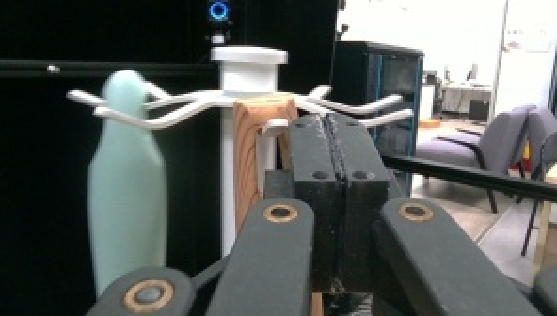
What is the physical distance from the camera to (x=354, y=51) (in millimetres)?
1483

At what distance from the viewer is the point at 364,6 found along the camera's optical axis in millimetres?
4947

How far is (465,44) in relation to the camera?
4.409 m

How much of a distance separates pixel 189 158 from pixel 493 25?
4081 mm

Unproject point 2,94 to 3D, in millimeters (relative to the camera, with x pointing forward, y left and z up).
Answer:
(992, 652, 151)

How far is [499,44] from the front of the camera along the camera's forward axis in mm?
4085

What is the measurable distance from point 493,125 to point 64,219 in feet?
9.824

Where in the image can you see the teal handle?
[127, 173]

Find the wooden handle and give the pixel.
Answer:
(254,145)

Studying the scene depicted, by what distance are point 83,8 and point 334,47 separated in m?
0.742

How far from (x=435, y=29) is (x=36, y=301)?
15.159ft

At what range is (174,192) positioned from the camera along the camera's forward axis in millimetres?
1380

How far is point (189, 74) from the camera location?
1.298m

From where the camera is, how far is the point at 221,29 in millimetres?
1344

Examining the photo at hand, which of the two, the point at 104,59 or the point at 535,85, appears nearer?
the point at 104,59

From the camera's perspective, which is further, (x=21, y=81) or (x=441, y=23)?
(x=441, y=23)

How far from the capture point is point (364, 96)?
58.98 inches

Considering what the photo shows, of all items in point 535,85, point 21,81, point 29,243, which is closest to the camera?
point 21,81

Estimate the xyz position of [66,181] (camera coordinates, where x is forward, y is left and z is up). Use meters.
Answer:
(1.150, 0.576, -0.063)
